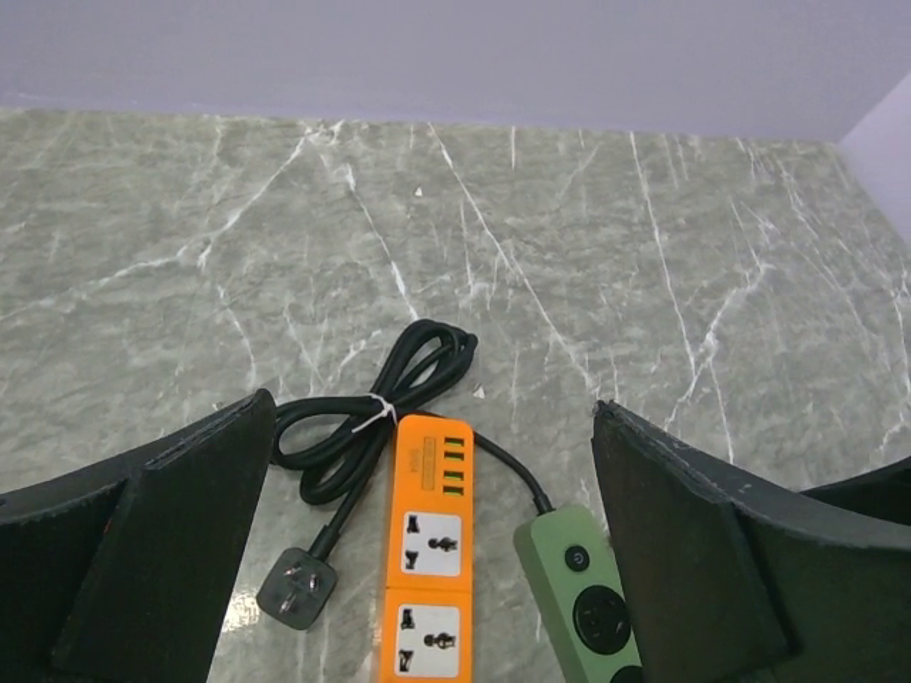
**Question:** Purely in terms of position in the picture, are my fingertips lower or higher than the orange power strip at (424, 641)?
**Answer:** The fingertips are higher in the picture.

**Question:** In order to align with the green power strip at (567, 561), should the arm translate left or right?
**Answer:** My answer: right.

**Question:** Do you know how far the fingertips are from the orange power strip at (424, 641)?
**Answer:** Close to 19.7 cm.

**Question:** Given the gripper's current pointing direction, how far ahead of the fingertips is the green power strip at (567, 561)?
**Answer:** Close to 3.1 cm.

